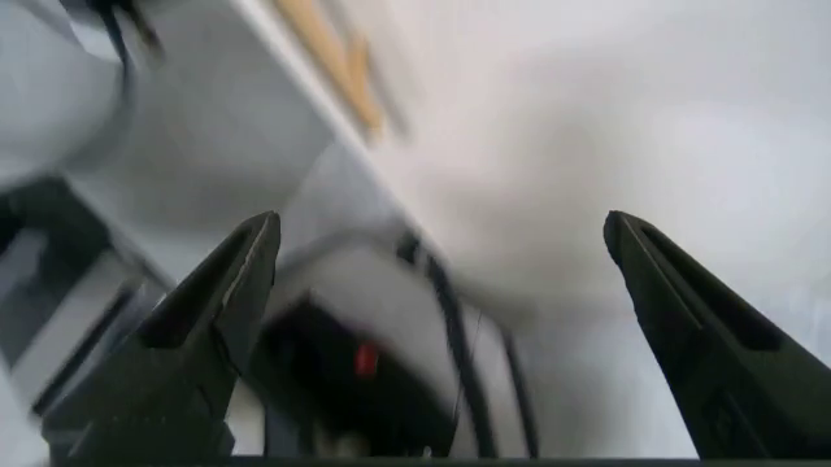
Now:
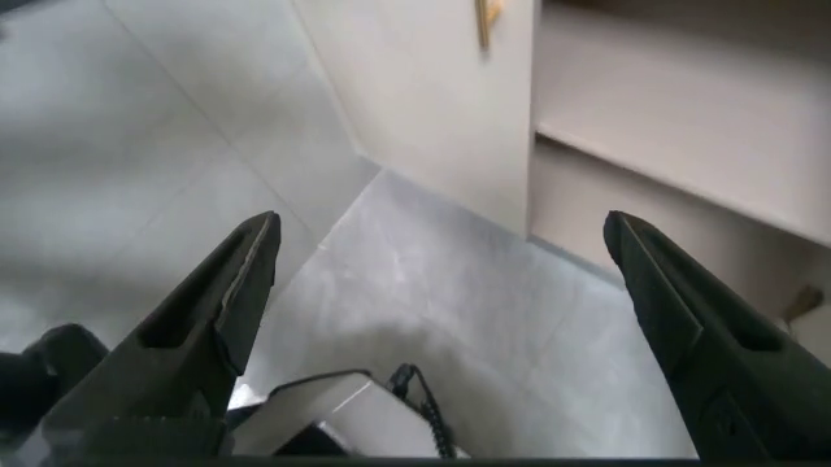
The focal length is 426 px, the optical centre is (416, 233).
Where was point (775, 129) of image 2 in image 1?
out of view
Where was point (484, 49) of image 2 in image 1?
out of view
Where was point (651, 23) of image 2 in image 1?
out of view
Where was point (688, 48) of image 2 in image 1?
out of view
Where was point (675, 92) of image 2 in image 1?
out of view
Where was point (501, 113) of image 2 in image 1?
out of view
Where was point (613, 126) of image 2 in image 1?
out of view
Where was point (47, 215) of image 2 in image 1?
out of view
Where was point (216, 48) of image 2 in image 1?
out of view
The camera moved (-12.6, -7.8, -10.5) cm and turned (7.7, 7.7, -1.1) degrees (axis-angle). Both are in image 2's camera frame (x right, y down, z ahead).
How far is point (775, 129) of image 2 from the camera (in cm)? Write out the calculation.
Same point in image 1: out of view, so can't triangulate
Estimated depth ≈ 50.2 cm
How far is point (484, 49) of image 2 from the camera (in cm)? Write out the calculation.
Same point in image 1: out of view, so can't triangulate
Estimated depth ≈ 43.4 cm
